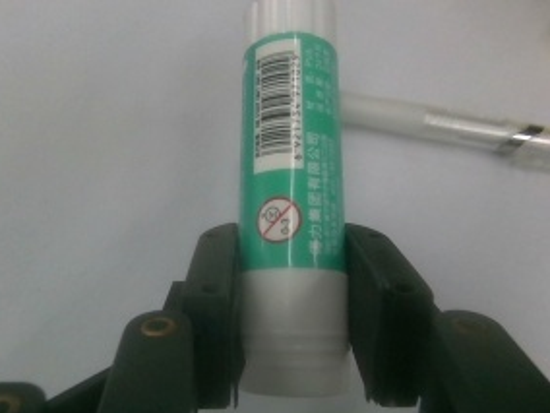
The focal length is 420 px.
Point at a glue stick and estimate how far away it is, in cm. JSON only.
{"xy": [291, 194], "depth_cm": 7.8}
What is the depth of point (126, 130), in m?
0.152
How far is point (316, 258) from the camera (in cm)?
7.8
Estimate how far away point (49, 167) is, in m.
0.147
